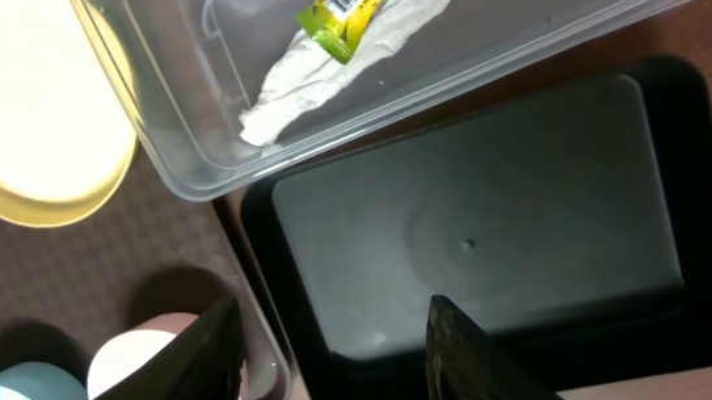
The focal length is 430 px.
For the black tray at (540, 210) to get to the white napkin at (308, 76), it must be dragged across the image to the left.
The way the white napkin at (308, 76) must go, vertically in the frame, to land at the black tray at (540, 210) is down.
To reach the black tray at (540, 210), the yellow plate at (28, 133) would have to move horizontally in the image, toward the right.
Sliding the black tray at (540, 210) over to the yellow plate at (28, 133) would move it in the image in this vertical direction: up.
